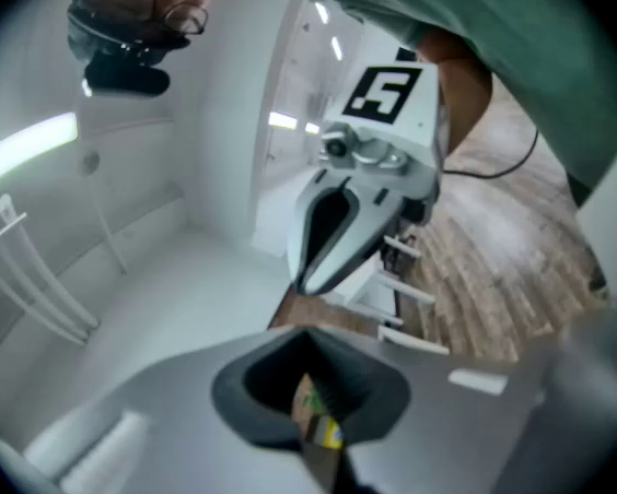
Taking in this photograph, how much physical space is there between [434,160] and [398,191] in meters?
0.034

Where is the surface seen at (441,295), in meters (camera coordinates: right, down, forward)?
(1.192, 0.438, 1.227)

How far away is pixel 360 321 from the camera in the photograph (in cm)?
172.1

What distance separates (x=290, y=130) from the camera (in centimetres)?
336.1

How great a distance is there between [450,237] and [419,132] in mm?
1904

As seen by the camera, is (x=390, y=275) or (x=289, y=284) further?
(x=390, y=275)

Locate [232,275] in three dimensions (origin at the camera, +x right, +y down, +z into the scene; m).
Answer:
(-0.780, 0.301, 1.587)

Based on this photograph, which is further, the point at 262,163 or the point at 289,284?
the point at 289,284

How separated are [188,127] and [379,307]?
2780mm

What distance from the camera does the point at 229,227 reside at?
70.52 inches

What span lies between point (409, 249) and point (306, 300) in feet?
4.452

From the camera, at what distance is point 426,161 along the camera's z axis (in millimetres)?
91

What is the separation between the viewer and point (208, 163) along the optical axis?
1.388 metres

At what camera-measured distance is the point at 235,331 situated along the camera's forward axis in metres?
1.202

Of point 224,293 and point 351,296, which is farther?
point 351,296

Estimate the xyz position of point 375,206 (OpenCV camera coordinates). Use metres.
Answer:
(0.052, -0.031, 0.120)

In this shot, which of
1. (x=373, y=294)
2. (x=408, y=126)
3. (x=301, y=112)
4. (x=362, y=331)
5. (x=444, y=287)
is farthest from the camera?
(x=301, y=112)

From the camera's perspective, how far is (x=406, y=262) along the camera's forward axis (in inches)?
81.46

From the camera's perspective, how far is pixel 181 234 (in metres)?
1.757

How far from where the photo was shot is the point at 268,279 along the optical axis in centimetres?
169.6

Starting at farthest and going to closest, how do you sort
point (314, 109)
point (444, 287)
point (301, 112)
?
1. point (314, 109)
2. point (301, 112)
3. point (444, 287)

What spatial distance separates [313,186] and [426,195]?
97 millimetres

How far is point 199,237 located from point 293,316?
147.3cm
